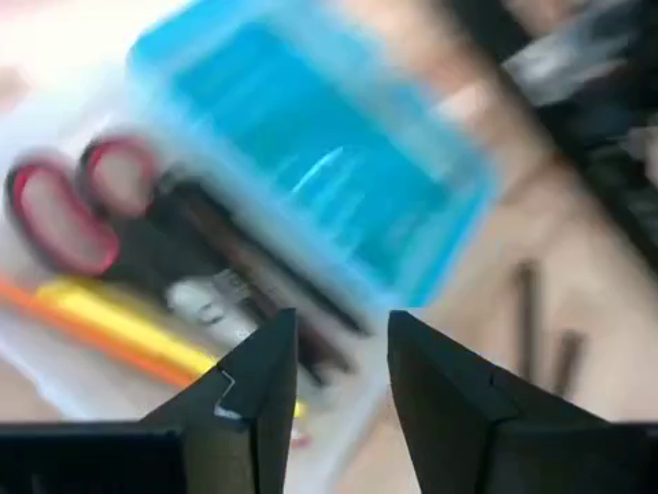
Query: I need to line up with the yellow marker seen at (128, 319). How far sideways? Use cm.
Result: 9.3 centimeters to the left
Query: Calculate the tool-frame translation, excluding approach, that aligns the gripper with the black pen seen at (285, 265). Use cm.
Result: 2.0 centimeters to the left, 3.7 centimeters down
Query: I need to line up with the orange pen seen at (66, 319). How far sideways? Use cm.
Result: 11.8 centimeters to the left
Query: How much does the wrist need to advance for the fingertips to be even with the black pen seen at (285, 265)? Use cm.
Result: 13.5 centimeters
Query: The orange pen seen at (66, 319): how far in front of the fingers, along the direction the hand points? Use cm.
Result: 8.2 centimeters
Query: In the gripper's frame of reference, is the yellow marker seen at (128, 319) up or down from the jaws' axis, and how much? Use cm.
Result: 4.6 centimeters down
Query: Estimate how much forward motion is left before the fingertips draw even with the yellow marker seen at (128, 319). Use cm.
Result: 9.0 centimeters
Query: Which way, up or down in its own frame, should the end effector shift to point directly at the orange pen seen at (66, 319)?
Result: down
